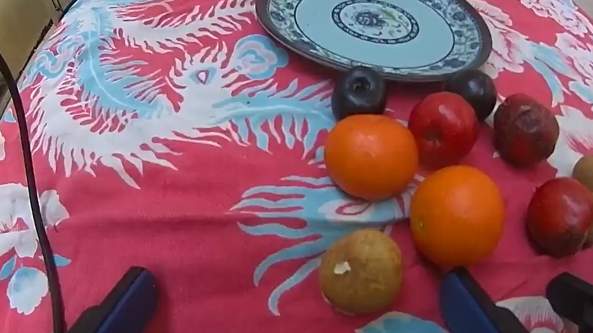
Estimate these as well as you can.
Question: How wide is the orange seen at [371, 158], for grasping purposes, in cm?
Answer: Close to 3.4 centimetres.

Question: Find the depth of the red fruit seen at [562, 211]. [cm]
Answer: Maybe 10.1 centimetres.

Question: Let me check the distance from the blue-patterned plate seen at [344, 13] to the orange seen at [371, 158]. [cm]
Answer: Estimated: 13.3 centimetres.

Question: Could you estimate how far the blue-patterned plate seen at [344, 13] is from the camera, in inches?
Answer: Estimated at 7.9 inches.

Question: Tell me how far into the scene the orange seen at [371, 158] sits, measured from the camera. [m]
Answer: I'd say 0.112 metres.

